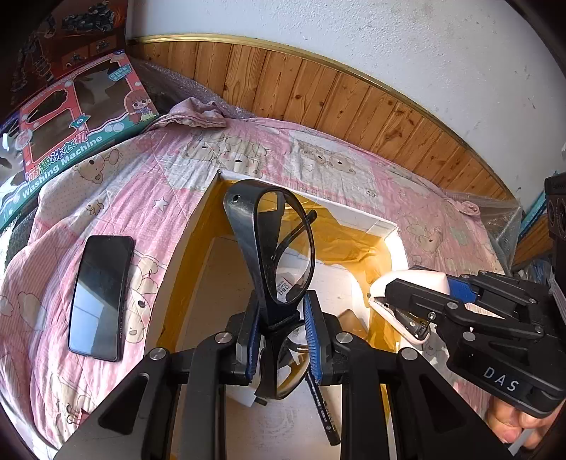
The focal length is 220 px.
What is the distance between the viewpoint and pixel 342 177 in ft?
1.604

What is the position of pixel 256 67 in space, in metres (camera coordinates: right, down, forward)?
(-0.066, -0.435, 0.421)

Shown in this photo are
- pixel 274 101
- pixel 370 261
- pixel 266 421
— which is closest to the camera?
pixel 266 421

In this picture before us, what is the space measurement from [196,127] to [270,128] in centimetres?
19.5

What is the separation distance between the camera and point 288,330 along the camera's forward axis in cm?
10.6

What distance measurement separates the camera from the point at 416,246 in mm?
429

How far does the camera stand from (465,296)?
4.27 inches

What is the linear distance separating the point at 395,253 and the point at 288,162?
1.041 feet

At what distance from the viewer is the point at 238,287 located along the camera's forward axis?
0.270m

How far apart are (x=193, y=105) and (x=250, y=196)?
0.503 metres

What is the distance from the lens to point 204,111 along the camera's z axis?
0.459 meters

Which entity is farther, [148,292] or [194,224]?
[148,292]

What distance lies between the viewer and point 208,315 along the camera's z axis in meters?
0.239

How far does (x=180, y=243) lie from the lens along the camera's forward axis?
0.526ft

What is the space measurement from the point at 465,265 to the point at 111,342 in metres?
0.788

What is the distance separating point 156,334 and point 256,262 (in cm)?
10.7

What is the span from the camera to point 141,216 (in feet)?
0.941

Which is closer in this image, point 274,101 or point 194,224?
point 194,224

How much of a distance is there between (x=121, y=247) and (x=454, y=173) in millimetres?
948

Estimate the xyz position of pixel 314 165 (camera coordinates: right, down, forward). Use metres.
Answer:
(0.072, -0.170, 0.477)

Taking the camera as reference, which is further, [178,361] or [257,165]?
[257,165]

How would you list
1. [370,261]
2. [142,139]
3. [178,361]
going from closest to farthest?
[178,361], [370,261], [142,139]

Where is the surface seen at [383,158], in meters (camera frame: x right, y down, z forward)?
(0.311, -0.251, 0.590)
